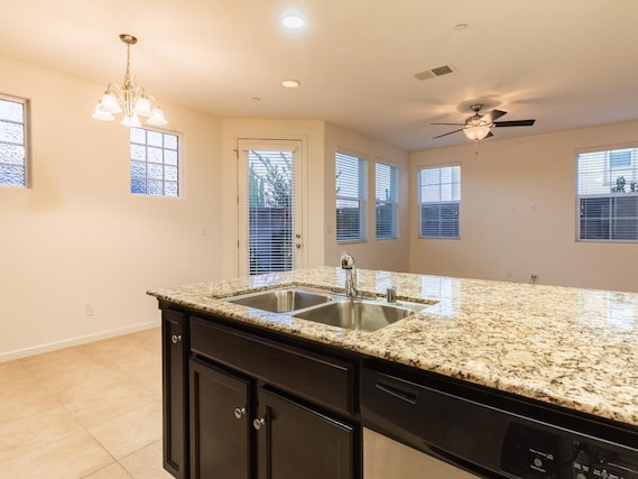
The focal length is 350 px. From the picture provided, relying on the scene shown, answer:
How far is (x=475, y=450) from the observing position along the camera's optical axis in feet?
2.29

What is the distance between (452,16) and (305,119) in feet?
8.90

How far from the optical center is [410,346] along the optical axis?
865 mm

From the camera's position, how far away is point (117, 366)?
3138 mm

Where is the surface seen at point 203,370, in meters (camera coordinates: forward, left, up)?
(1.42, 0.45, -0.52)

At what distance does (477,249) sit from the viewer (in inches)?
248

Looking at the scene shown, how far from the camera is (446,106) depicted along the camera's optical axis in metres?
4.30

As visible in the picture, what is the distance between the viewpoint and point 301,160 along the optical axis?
4.94 m

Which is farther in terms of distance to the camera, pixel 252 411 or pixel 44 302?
pixel 44 302

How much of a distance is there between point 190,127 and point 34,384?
10.2ft

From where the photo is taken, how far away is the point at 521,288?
62.9 inches

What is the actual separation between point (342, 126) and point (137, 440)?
4.49 metres

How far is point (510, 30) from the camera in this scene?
2.61 metres

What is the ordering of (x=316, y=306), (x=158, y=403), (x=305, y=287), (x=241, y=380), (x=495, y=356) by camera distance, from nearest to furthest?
(x=495, y=356) → (x=241, y=380) → (x=316, y=306) → (x=305, y=287) → (x=158, y=403)

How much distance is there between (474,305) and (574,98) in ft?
13.2

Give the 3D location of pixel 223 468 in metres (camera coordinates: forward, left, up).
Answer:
(1.35, 0.36, -0.87)

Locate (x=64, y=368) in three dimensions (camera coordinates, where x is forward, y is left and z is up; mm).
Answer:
(3098, 2156, -1097)

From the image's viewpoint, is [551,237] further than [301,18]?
Yes

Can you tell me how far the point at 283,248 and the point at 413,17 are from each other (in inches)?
128

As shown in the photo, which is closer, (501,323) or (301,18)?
(501,323)

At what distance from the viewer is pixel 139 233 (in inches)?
163

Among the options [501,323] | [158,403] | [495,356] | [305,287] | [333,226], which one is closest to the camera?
[495,356]

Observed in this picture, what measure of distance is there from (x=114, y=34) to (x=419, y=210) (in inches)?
225
